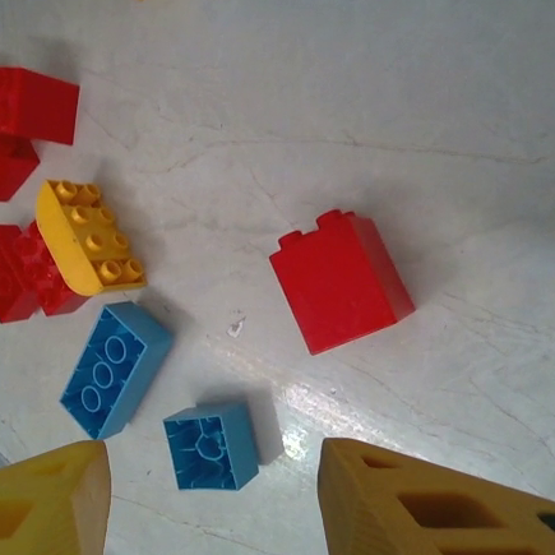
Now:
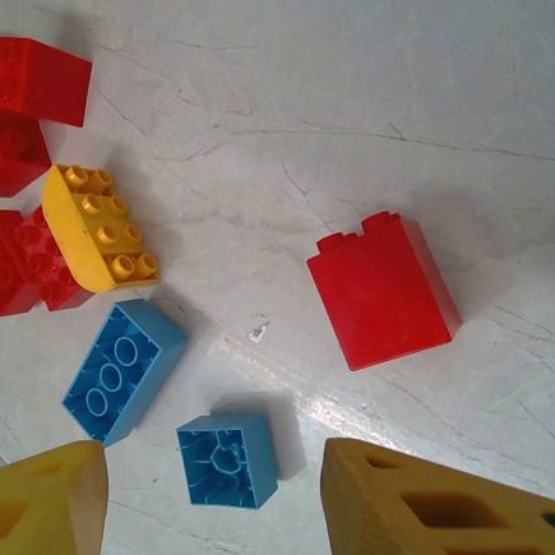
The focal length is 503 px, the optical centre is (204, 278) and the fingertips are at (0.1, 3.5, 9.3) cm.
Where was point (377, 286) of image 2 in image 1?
[329, 277]
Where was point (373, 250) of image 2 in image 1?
[324, 244]
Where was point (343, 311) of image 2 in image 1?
[302, 301]
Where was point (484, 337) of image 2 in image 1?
[435, 321]
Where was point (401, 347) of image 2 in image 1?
[353, 331]
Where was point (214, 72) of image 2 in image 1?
[188, 90]
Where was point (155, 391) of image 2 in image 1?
[145, 386]
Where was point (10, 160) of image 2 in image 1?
[7, 177]
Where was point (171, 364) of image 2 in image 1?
[158, 360]
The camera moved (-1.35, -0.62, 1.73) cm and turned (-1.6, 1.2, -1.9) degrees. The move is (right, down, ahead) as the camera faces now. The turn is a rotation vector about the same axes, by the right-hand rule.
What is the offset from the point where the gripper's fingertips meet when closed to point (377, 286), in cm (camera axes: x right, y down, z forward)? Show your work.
Match in image 1: (329, 277)
Lens distortion: small
Corrected for the turn = (329, 277) rotated by (1.6, -1.2, 1.9) degrees = (318, 267)
Disparity in x = 318 − 377 = -59 px
Pixels from centre = 318 − 204 = 114 px
Depth = (focal length × move right − pixels from centre × move ahead) / disparity = (503 × (-1.35) − 114 × 1.73) / (-59) = (-679.05 − 197.22) / (-59) = -876.27 / (-59) = 14.9 cm
Right of the camera = (x − centre x) × depth / focal length = (377 − 204) × 14.9 / 503 = 5.1 cm
Down from the camera = (y − centre y) × depth / focal length = (286 − 278) × 14.9 / 503 = 0.2 cm
Offset = (right, down, depth) − fingertips = (5.1, 0.2, 14.9) − (0.1, 3.5, 9.3) = (5.0, -3.3, 5.6) cm
Between the fingers? no
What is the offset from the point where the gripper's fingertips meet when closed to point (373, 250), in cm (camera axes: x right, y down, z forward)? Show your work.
Match in image 1: (324, 244)
Lens distortion: small
Corrected for the turn = (324, 244) rotated by (1.6, -1.2, 1.9) degrees = (314, 234)
Disparity in x = 314 − 373 = -59 px
Pixels from centre = 314 − 204 = 110 px
Depth = (focal length × move right − pixels from centre × move ahead) / disparity = (503 × (-1.35) − 110 × 1.73) / (-59) = (-679.05 − 190.3) / (-59) = -869.35 / (-59) = 14.7 cm
Right of the camera = (x − centre x) × depth / focal length = (373 − 204) × 14.7 / 503 = 4.9 cm
Down from the camera = (y − centre y) × depth / focal length = (250 − 278) × 14.7 / 503 = -0.8 cm
Offset = (right, down, depth) − fingertips = (4.9, -0.8, 14.7) − (0.1, 3.5, 9.3) = (4.8, -4.3, 5.4) cm
Between the fingers? no
